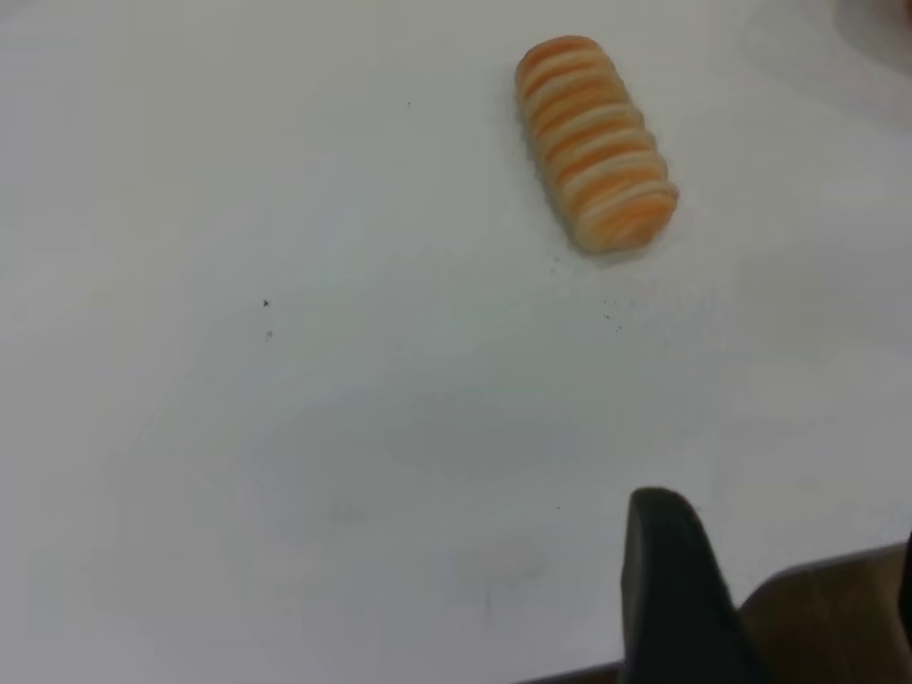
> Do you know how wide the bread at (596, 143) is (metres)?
Around 0.063m across.
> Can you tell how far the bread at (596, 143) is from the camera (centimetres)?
47.1cm or so.
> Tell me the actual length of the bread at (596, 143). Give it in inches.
Looks like 5.2in.
